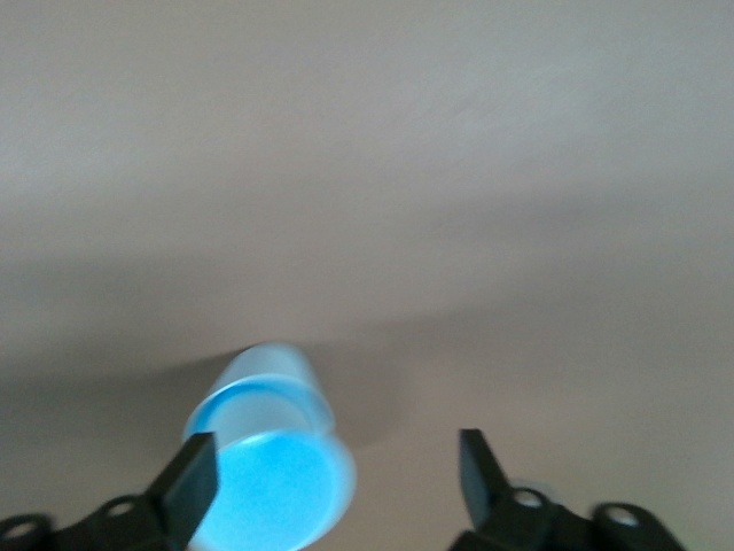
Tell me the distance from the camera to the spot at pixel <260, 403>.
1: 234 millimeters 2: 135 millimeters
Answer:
1
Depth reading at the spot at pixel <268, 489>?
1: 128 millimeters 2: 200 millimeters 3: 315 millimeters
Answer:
2
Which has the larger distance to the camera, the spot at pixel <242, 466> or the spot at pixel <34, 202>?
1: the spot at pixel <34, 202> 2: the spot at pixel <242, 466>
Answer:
1
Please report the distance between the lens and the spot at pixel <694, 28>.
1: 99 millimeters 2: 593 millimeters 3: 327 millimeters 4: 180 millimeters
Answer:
3
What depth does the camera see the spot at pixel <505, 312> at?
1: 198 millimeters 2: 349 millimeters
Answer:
2
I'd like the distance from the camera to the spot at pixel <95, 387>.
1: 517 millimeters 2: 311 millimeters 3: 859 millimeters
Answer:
2
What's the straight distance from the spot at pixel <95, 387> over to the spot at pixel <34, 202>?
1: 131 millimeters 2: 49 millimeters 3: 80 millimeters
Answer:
1
